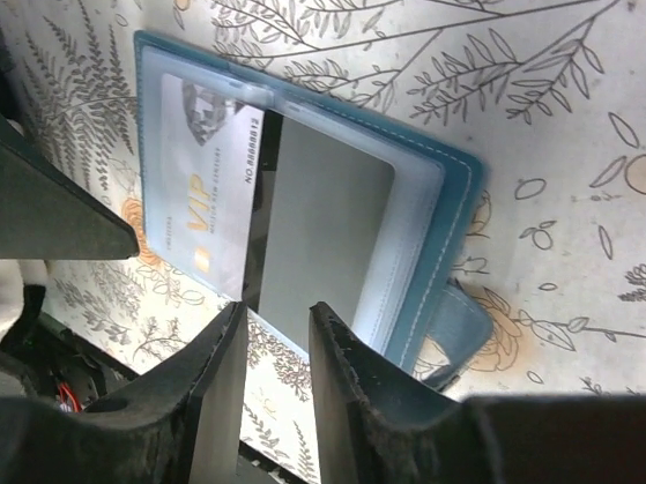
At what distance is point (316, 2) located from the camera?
15.5 centimetres

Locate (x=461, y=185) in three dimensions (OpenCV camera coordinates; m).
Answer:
(0.037, -0.015, 0.141)

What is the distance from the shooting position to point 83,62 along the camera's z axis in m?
0.251

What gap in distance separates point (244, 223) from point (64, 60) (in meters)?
0.160

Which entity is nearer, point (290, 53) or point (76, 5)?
point (290, 53)

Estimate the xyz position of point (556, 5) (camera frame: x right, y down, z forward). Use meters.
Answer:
(0.052, -0.053, 0.118)

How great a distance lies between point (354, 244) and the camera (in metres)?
0.163

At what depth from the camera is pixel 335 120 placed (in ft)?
0.512

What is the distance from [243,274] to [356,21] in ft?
0.346

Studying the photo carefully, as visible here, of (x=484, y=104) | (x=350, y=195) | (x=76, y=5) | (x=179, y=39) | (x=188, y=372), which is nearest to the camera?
(x=188, y=372)

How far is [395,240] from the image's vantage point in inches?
6.00

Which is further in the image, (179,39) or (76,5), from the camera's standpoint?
(76,5)

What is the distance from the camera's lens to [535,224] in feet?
0.447

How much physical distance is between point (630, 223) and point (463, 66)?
0.056 metres

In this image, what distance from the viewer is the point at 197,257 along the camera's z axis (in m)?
0.223

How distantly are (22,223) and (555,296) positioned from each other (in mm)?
186

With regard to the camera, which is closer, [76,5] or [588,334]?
[588,334]

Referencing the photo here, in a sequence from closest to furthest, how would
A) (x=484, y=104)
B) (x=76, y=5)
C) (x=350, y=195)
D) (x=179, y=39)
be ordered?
(x=484, y=104) → (x=350, y=195) → (x=179, y=39) → (x=76, y=5)

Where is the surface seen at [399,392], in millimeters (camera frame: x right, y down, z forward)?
(12, 24, 82)

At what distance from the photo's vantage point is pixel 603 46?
0.115 m

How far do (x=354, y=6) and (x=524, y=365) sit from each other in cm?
11.7

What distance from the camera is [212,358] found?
96mm
